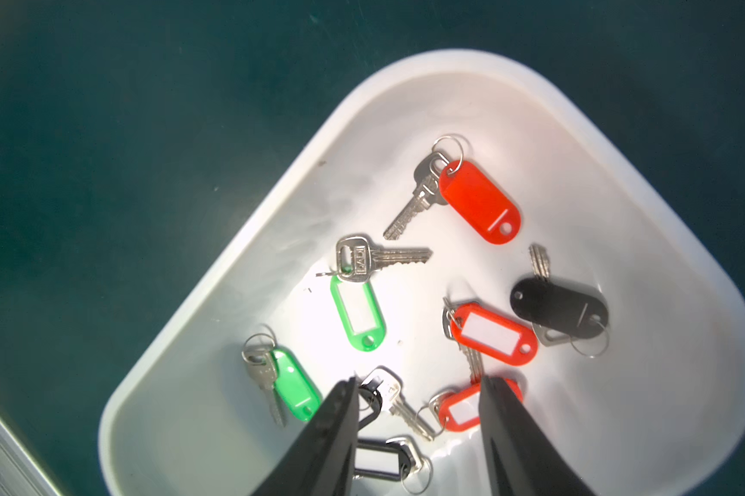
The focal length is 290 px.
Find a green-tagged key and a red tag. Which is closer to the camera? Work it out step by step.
Green-tagged key: at (354, 299), depth ≈ 16.9 cm
Red tag: at (469, 191), depth ≈ 14.7 cm
Comparison: 14.7 < 16.9
Answer: red tag
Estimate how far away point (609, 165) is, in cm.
9.6
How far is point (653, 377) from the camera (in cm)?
12.6
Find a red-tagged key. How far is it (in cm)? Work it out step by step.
Location: (489, 333)
Edge pixels: (453, 316), (535, 353)
Span in the image = √((535 - 453)² + (353 - 316)²) = 90 px
Actual span ≈ 4.9 cm
Distance from the camera = focal length · actual span / span in the image = 290 · 4.9 / 90 = 15.8 cm
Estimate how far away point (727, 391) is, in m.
0.097
